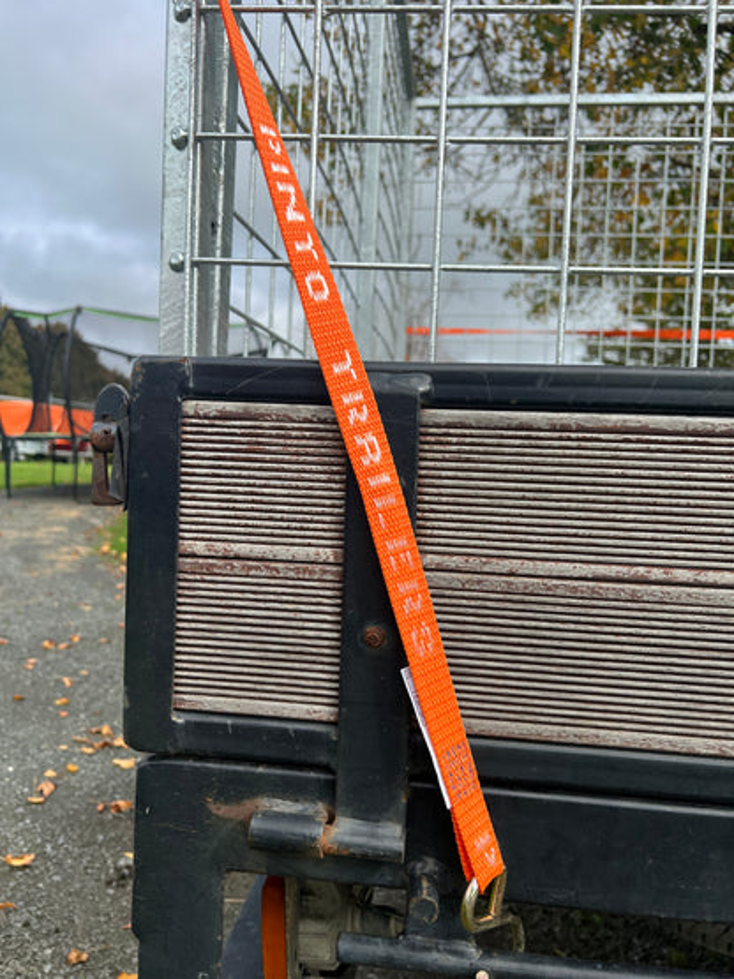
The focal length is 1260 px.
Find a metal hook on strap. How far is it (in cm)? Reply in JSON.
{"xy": [491, 912], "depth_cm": 95.5}
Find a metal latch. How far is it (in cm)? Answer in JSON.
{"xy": [110, 445], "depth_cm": 102.2}
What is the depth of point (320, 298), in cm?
101.0
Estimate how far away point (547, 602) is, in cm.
96.3
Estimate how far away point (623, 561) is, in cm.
95.4
